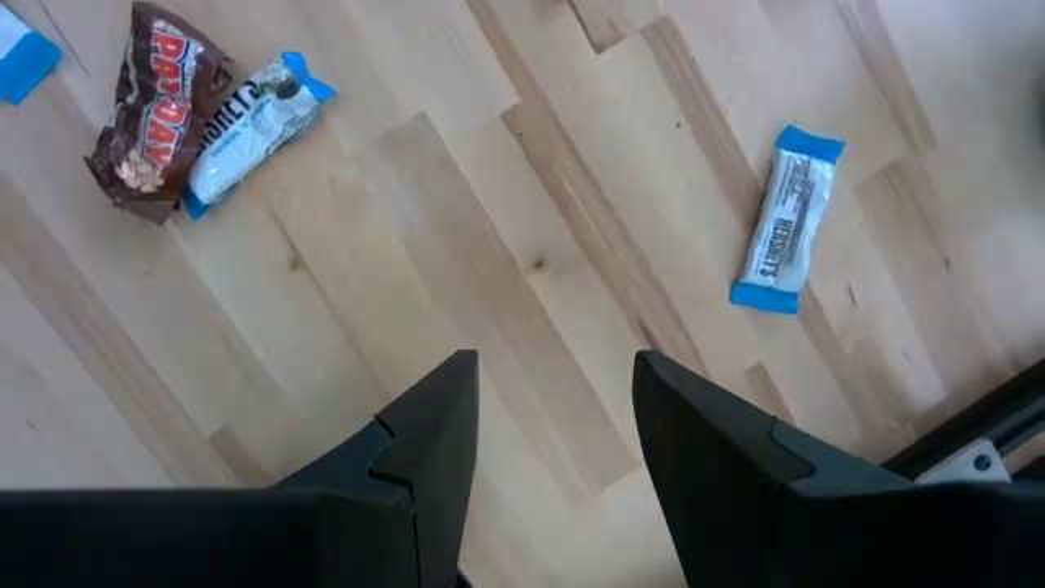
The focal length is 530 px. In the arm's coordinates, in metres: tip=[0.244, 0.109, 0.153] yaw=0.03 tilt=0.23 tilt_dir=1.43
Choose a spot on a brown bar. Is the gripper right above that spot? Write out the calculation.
Brown bar: at (155, 105)
Going straight down, the gripper lands at: (527, 284)
Error right in the picture ≈ -0.159 m
Error up in the picture ≈ 0.080 m
Picture right, in the arm's axes = (cos(yaw), sin(yaw)) = (cos(0.03), sin(0.03)) = (1.000, 0.030)
Picture up, in the arm's axes = (-sin(yaw), cos(yaw)) = (-0.030, 1.000)
Move = error right × picture right + error up × picture up = -0.159 × (1.000, 0.030) + 0.080 × (-0.030, 1.000) = (-0.161, 0.075) m
New position = tip + move = (0.244, 0.109) + (-0.161, 0.075) = (0.083, 0.184) m
Length of the move = √((-0.161)² + 0.075²) = 0.178 m
Lined up (within 0.02 m)? 0.178 ≥ 0.02, so no
